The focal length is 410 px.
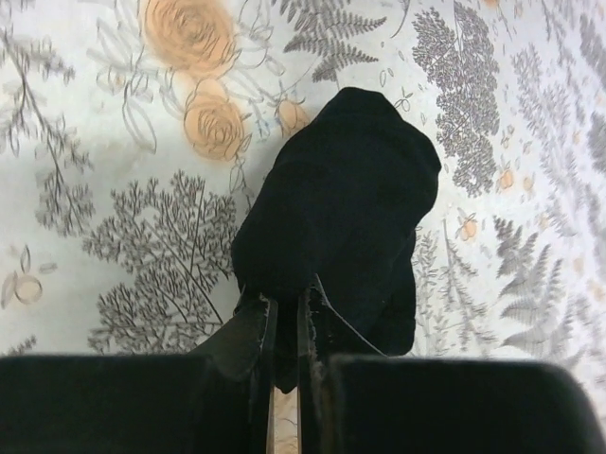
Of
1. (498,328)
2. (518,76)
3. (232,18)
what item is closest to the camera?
(232,18)

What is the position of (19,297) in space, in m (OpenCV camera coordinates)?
(-0.089, 0.022, 0.124)

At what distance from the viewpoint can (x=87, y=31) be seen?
0.473ft

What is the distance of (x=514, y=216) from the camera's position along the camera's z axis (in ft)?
0.937

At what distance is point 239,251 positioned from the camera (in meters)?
0.121

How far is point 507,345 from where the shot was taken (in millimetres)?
266

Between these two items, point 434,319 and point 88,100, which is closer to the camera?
point 88,100

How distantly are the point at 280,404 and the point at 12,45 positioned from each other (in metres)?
0.140

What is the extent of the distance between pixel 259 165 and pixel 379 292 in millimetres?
73

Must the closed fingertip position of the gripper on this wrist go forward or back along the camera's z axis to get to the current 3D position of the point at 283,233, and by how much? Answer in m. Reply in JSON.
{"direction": "back", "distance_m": 0.027}

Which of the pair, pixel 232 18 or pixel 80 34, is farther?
pixel 232 18

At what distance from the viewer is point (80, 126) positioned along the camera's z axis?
0.458 ft

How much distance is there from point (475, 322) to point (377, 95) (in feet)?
0.518

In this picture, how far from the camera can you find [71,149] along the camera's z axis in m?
0.137

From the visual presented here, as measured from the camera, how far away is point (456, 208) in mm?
251

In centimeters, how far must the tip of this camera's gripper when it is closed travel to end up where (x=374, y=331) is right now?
4.7

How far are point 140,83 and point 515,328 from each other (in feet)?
0.866

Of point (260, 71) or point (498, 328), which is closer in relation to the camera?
point (260, 71)

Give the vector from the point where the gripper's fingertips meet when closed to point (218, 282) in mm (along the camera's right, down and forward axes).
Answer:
(-28, 2, 13)

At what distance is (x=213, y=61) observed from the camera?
17.1 cm

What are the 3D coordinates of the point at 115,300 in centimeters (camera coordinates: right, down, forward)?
(-6.5, 2.5, 13.9)

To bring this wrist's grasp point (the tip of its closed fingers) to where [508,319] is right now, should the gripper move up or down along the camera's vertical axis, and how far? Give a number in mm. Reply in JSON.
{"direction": "down", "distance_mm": 40}

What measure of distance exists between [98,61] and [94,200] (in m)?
0.051

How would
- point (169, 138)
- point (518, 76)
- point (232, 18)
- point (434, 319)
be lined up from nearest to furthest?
point (169, 138)
point (232, 18)
point (434, 319)
point (518, 76)

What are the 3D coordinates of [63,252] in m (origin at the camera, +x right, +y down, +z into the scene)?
(-0.079, 0.008, 0.132)

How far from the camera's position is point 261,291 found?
0.118 meters
